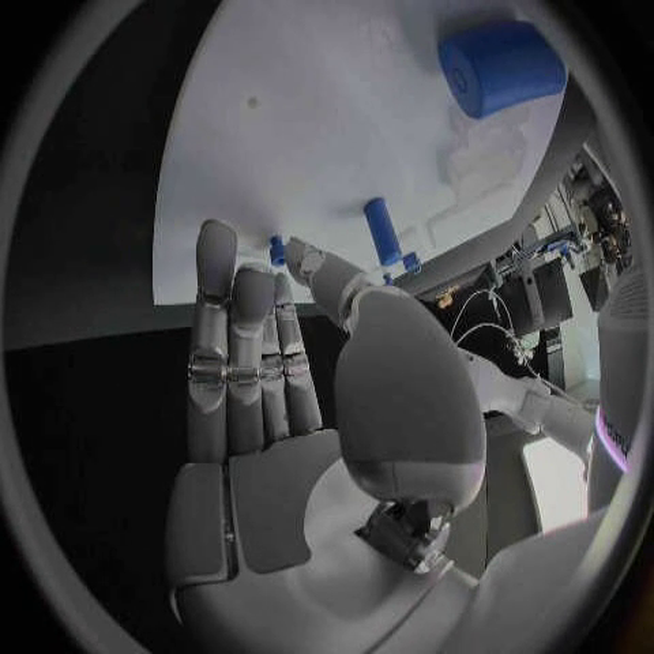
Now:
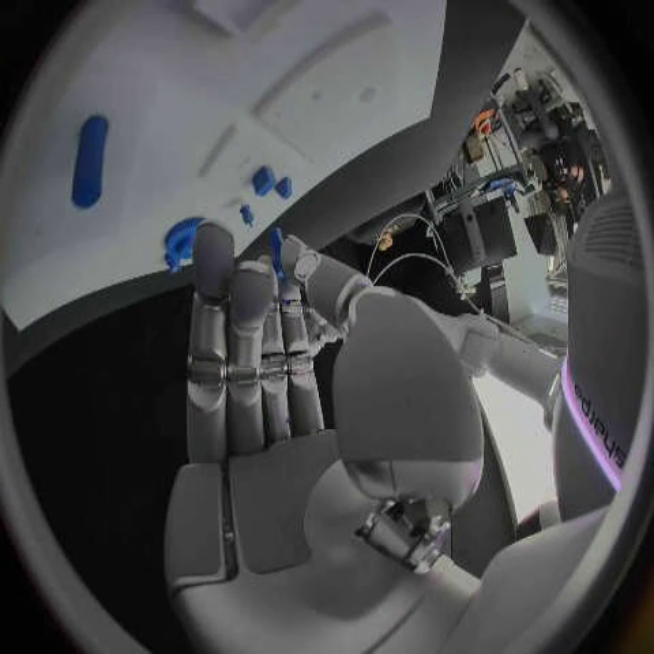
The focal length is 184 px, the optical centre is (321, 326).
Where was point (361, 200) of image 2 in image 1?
[446, 271]
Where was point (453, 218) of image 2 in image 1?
[514, 282]
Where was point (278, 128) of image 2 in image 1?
[433, 232]
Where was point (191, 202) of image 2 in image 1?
[360, 263]
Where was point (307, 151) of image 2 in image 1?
[436, 244]
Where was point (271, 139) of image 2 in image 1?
[426, 237]
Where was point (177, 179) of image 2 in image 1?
[368, 248]
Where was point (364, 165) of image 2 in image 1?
[460, 249]
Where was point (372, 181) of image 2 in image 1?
[460, 258]
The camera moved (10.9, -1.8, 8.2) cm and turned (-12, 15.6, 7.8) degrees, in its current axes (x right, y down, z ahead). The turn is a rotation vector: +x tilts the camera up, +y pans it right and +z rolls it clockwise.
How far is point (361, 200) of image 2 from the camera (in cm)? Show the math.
In image 1: (446, 271)
Lens distortion: too large to triangulate
Depth by eye ≈ 42.0 cm
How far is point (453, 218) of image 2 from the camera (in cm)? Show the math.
In image 1: (514, 282)
Lens distortion: too large to triangulate
Depth by eye ≈ 94.5 cm
